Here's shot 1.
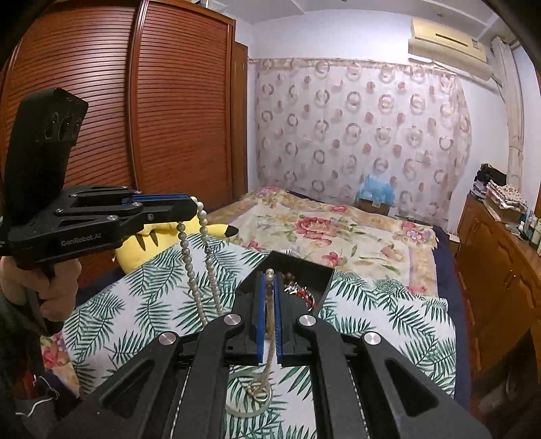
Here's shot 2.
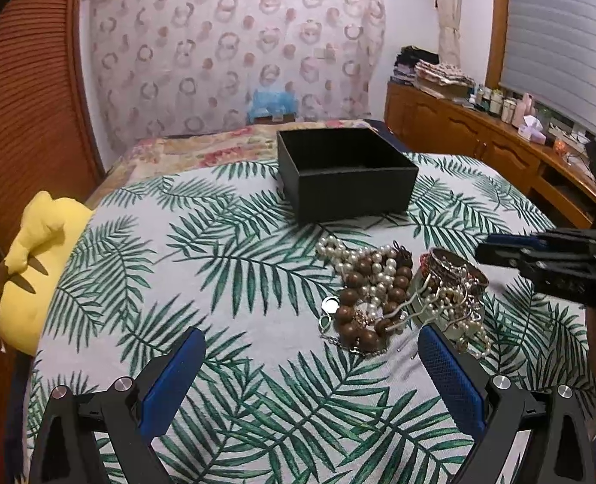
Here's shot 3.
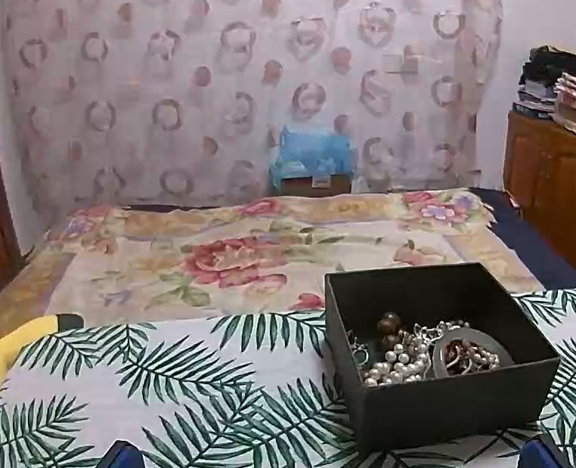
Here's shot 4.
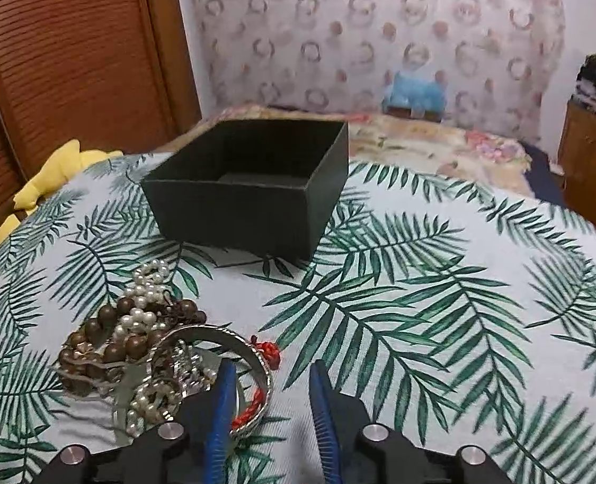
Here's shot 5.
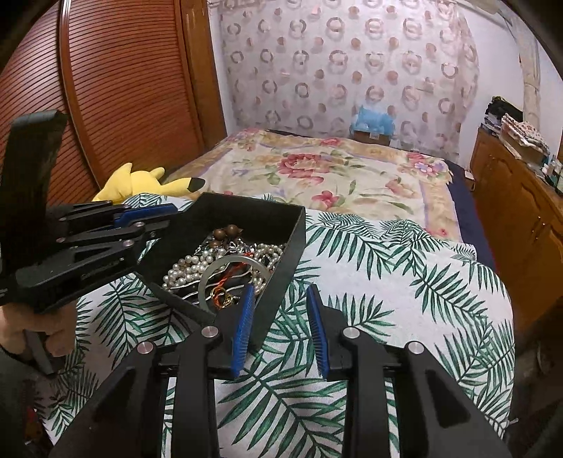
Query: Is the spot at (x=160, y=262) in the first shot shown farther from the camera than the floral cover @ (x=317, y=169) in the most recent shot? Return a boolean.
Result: False
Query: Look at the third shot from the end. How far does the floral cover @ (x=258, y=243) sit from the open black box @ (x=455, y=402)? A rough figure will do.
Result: 1.03 m
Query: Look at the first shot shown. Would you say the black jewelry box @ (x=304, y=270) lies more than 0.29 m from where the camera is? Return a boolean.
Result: True
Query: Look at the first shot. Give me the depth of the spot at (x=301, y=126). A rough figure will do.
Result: 1.99 m
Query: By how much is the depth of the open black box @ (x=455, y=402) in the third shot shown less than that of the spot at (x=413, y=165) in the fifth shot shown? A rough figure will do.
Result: 0.72 m
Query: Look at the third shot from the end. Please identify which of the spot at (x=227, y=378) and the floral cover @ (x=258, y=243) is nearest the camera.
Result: The spot at (x=227, y=378)
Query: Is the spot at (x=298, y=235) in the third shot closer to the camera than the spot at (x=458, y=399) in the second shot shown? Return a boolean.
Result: False
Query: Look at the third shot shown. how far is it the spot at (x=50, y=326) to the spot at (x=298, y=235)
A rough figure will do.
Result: 0.76 m
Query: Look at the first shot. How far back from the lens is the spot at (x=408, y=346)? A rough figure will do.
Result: 0.25 m
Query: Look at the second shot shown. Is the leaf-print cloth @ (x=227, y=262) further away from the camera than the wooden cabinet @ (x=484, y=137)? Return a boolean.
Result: False
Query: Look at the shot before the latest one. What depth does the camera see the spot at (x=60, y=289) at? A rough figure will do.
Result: 0.22 m
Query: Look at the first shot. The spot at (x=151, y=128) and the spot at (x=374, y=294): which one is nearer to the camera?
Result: The spot at (x=374, y=294)
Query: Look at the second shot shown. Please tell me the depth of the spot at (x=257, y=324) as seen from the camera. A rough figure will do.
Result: 0.18 m
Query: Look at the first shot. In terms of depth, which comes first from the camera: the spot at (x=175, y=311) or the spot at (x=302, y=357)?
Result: The spot at (x=302, y=357)
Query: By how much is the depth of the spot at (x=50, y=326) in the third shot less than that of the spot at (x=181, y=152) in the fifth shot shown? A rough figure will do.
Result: 0.44 m
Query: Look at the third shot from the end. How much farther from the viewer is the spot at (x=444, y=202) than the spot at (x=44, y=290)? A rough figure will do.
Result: 0.48 m
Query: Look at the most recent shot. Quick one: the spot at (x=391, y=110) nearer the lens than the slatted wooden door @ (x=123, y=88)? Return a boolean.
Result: False
